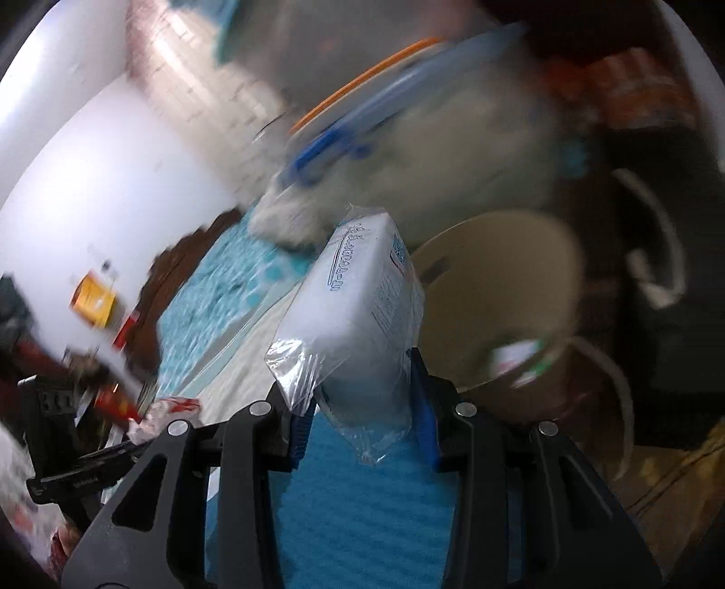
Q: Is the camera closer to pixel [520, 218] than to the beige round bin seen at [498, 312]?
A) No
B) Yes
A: B)
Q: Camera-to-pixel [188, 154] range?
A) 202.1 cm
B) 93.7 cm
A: A)
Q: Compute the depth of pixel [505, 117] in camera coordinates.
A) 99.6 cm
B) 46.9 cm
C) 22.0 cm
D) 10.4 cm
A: C)
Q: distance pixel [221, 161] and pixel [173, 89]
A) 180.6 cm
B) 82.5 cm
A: B)
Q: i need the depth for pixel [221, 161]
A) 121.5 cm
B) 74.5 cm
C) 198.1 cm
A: C)
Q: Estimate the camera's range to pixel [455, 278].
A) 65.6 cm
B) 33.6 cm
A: B)
